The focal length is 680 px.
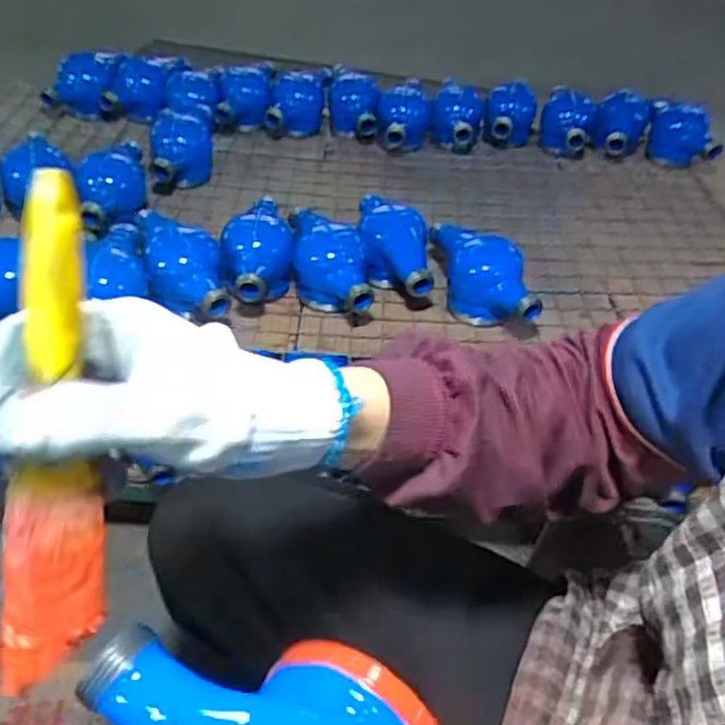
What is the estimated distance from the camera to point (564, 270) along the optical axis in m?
0.906

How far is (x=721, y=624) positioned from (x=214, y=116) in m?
1.020

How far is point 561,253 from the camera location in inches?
36.84

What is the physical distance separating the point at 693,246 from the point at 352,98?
1.963 ft

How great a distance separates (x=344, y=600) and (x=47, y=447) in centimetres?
26.5

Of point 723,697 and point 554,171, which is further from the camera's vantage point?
point 554,171

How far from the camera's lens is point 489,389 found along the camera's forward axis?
34.1 cm

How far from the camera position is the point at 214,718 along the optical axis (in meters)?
0.230

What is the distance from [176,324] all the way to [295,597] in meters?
0.233

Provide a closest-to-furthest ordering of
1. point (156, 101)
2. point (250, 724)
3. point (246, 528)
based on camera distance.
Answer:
point (250, 724) < point (246, 528) < point (156, 101)

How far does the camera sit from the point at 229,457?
0.267m

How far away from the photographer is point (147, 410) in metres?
0.248

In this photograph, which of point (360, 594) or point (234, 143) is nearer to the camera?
point (360, 594)

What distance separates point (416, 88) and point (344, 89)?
12.3 centimetres

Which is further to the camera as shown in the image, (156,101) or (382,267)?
(156,101)

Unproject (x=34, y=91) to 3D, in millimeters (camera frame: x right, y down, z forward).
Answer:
(-547, -451, 1121)

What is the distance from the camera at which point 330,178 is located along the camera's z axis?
105.7 centimetres

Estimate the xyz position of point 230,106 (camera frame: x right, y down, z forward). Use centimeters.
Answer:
(-21.6, -41.8, 110.4)

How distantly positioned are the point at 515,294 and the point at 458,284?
69 mm

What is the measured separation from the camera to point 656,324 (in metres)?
0.360

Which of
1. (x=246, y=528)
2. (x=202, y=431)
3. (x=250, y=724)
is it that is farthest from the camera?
(x=246, y=528)

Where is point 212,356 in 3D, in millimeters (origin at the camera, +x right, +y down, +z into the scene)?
(-62, -3, 280)

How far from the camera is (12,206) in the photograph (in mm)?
876
